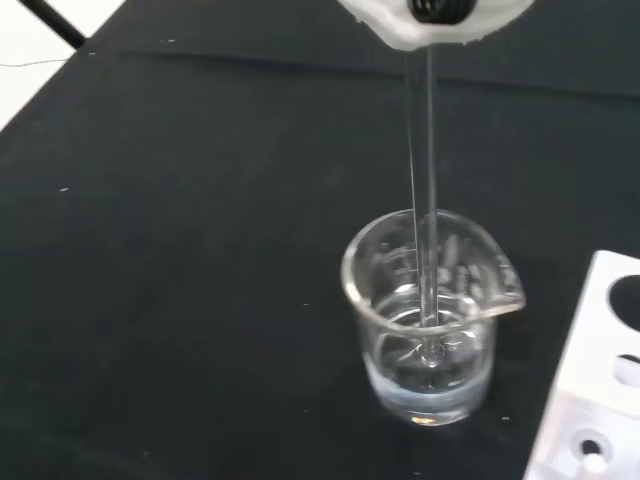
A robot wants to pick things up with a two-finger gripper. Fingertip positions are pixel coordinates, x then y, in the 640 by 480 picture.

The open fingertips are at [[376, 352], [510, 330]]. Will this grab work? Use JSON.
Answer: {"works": false, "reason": "too_narrow"}

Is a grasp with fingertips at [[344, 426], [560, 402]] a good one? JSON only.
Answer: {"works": false, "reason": "misses"}

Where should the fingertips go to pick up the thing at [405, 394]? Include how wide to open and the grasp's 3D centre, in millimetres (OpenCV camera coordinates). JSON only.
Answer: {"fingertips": [[334, 305], [530, 300]], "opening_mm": 90, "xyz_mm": [50, 29, 287]}

